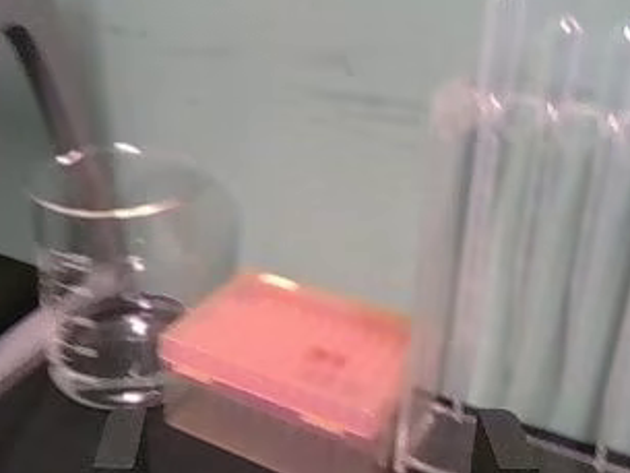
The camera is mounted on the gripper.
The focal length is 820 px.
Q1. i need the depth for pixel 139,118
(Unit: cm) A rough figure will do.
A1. Approximately 48cm

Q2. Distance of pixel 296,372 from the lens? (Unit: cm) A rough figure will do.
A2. Approximately 38cm

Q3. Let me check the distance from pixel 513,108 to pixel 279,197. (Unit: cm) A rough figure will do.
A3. Approximately 14cm

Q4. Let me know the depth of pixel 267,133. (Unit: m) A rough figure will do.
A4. Approximately 0.44m

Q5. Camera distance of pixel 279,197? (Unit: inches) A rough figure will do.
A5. Approximately 18in

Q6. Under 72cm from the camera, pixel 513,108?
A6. Yes

